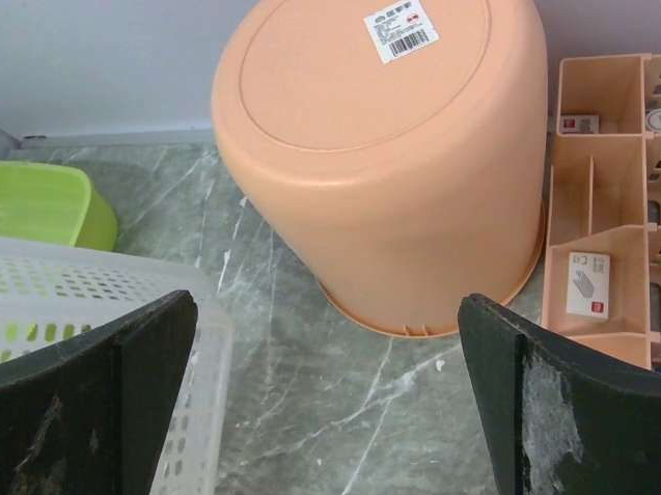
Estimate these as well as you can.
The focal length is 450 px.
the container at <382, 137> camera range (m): 0.227
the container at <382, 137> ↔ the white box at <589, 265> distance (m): 0.239
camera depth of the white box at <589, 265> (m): 0.365
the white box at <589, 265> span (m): 0.052
